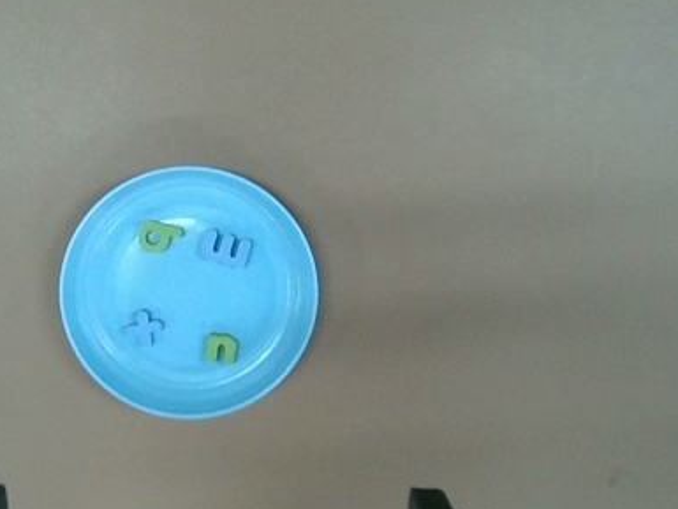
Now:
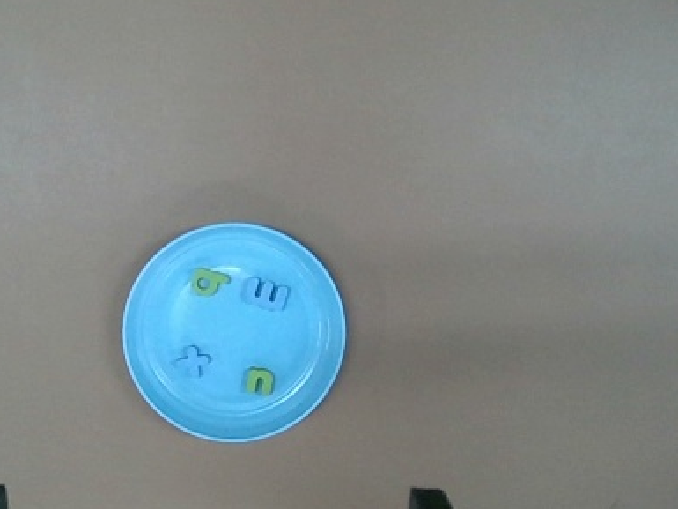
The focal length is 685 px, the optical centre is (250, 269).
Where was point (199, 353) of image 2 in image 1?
[151, 318]
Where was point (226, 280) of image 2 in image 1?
[179, 234]
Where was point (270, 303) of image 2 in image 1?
[231, 259]
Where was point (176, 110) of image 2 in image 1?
[115, 33]
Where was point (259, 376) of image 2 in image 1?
[221, 342]
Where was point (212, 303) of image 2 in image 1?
[163, 261]
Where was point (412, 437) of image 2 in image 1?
[396, 407]
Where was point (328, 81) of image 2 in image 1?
out of view
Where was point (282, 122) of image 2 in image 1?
[240, 46]
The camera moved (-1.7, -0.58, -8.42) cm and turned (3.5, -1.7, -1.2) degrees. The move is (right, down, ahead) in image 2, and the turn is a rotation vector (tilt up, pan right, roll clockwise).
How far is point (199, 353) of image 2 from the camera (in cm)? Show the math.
In image 1: (151, 318)
Lens distortion: small
With the camera's turn undone = (151, 318) rotated by (-3.5, 1.7, 1.2) degrees = (170, 358)
Shift in x = 170 − 199 = -29 px
Pixels from centre = 170 − 250 = -80 px
Depth = (focal length × move right − pixels from centre × move ahead) / shift = (685 × (-1.7) − (-80) × (-8.42)) / (-29) = (-1164.5 − 673.6) / (-29) = -1838.1 / (-29) = 63.4 cm
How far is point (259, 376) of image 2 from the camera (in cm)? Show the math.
In image 1: (221, 342)
Lens distortion: small
With the camera's turn undone = (221, 342) rotated by (-3.5, 1.7, 1.2) degrees = (239, 384)
Shift in x = 239 − 259 = -20 px
Pixels from centre = 239 − 250 = -11 px
Depth = (focal length × move right − pixels from centre × move ahead) / shift = (685 × (-1.7) − (-11) × (-8.42)) / (-20) = (-1164.5 − 92.62) / (-20) = -1257.12 / (-20) = 62.9 cm
